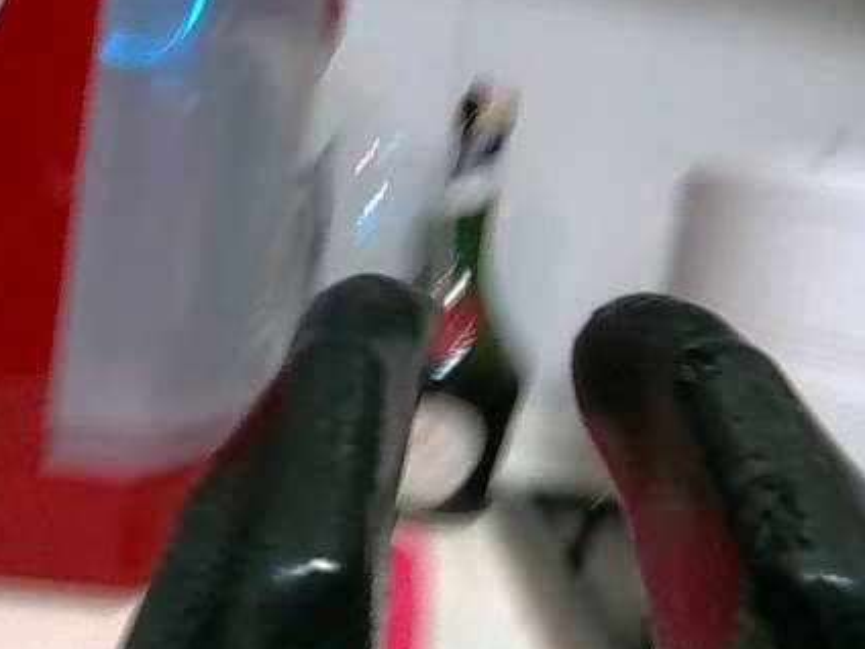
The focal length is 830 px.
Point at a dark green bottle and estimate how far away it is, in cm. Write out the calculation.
Pixel: (470, 380)
Endpoints: (453, 512), (494, 88)
Span in the image = √((494 − 453)² + (512 − 88)²) = 426 px
Physical span ≈ 22.8 cm
Distance from the camera = focal length × physical span / span in the image = 830 × 22.8 / 426 = 44.4 cm
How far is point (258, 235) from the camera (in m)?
0.349
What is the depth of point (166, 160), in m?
0.311
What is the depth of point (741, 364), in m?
0.076
